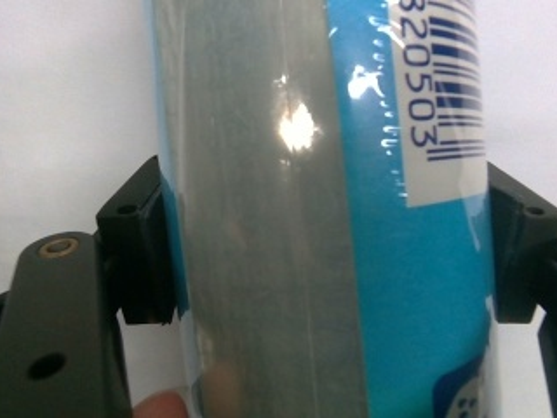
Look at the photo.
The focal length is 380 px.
Estimate the true distance between the surface at (x=442, y=326) and the surface at (x=143, y=185). Reply in plain English.
Answer: Straight line: 0.071 meters.
How far from the camera would you say the can @ (x=326, y=227) is? Reply in plain English.
Answer: 0.063 meters.
Which is farther out, the surface at (x=143, y=185) or the surface at (x=248, y=119)? Reply in plain English.
Answer: The surface at (x=143, y=185), I'd say.
In this image, is the surface at (x=307, y=58) over 0.028 meters away from the camera?
Answer: Yep
Straight-line distance, the can @ (x=326, y=227) to the surface at (x=248, y=119)? Reply in plain English.
Answer: I get 0.022 meters.
Give me the depth of the surface at (x=442, y=326). Reply in plain English.
Answer: It's 0.066 meters away.
Is the gap between the camera and the surface at (x=249, y=269) smaller than 0.1 meters?
Answer: Yep
Find the distance between the surface at (x=218, y=349) and the camera. Reply in plain English.
Answer: 0.071 meters, roughly.
